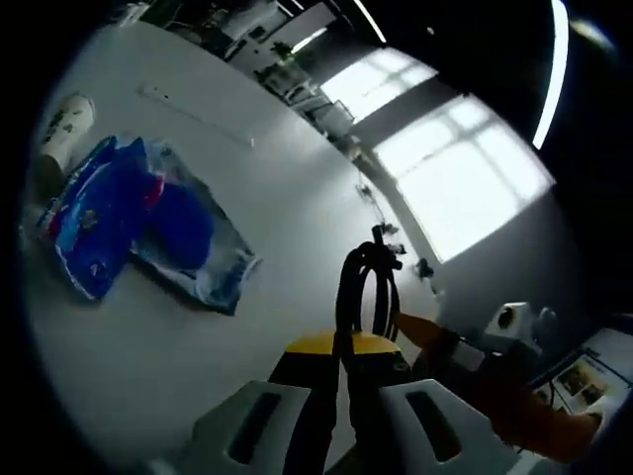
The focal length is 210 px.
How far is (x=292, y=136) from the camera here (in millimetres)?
656

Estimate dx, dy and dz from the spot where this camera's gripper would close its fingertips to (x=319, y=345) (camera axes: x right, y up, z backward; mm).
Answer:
(-5, 1, 32)

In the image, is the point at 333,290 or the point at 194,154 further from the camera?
the point at 333,290

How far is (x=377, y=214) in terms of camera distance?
3.640 ft

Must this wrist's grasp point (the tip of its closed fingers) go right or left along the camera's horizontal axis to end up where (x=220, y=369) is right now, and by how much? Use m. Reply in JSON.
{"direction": "left", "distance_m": 0.102}

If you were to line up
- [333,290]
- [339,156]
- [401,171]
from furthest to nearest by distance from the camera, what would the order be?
[401,171] > [339,156] > [333,290]

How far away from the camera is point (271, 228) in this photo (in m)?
0.318

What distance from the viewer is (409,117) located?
238.6 cm

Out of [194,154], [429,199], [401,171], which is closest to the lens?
[194,154]

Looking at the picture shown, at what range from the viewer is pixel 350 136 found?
81.47 inches

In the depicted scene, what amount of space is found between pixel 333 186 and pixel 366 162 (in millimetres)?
1735

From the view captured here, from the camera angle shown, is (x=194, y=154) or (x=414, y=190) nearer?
(x=194, y=154)

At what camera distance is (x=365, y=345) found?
3.54 inches

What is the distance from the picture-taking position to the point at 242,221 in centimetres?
27.1

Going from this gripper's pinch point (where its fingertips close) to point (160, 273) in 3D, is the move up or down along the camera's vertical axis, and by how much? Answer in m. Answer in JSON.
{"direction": "up", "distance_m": 0.023}

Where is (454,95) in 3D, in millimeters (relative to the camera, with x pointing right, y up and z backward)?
(1646, 2064, -2042)

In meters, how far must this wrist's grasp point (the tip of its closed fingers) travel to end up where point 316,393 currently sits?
0.066

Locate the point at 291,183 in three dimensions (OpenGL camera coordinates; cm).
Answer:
(-10.3, 13.6, -45.9)

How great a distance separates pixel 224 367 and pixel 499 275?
90.64 inches

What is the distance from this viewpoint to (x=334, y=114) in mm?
1929

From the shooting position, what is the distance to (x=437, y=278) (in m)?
1.977

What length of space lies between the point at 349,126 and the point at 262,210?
227.8 cm

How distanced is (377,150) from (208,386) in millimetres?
2894

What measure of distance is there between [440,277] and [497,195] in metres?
1.115

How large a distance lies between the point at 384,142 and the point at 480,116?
141.5cm

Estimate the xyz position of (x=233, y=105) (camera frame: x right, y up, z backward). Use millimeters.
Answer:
(-271, 363, -416)

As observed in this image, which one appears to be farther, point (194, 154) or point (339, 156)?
point (339, 156)
